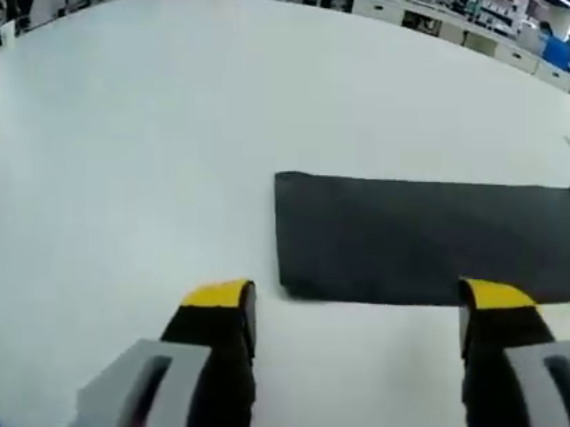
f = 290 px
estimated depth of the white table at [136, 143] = 21.9 centimetres
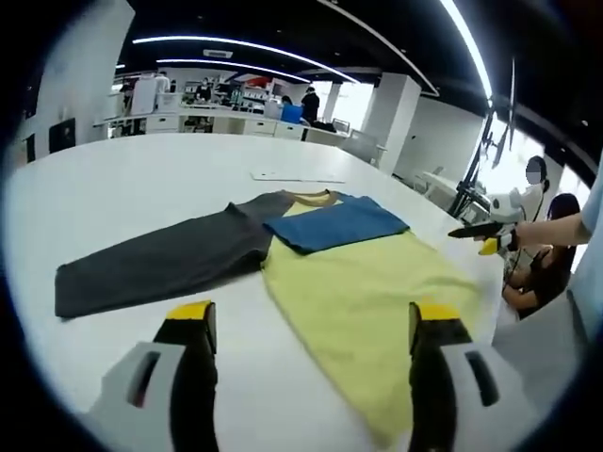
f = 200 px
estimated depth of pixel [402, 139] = 398.8 centimetres
